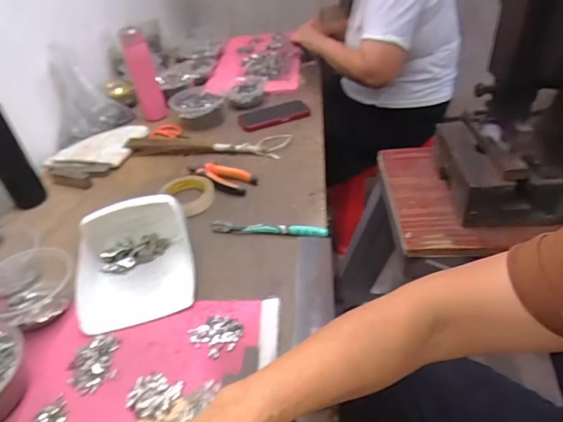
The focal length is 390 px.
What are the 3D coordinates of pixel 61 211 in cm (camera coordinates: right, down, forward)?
(-40.2, 0.1, 69.0)

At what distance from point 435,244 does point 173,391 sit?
16.87 inches

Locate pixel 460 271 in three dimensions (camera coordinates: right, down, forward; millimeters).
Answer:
(165, 56, 371)

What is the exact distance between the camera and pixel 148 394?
40.7 cm

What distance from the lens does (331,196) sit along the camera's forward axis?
4.544ft

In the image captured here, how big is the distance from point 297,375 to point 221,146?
0.57 m

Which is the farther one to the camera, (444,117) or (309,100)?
(444,117)

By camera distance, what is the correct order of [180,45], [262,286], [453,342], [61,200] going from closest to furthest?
[453,342] < [262,286] < [61,200] < [180,45]

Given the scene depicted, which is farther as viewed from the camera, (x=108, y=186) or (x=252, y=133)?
(x=252, y=133)

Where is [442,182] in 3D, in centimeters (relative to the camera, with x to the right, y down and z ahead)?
(29.7, -5.4, 73.6)

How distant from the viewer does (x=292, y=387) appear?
32.4cm

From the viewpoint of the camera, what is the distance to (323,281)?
1.759 feet

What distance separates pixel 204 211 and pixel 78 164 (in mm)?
351

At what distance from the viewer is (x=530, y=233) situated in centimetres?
62.3

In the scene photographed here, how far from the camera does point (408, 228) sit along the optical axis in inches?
25.27

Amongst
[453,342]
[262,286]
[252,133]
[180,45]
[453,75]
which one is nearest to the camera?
[453,342]

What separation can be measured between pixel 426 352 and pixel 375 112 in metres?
0.96

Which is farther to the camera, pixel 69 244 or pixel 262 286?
pixel 69 244

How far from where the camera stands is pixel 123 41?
2.876 ft

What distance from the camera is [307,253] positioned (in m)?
0.57

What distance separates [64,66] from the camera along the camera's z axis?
877mm

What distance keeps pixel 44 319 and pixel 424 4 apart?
108.8 cm

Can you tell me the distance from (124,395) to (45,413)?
0.08 metres
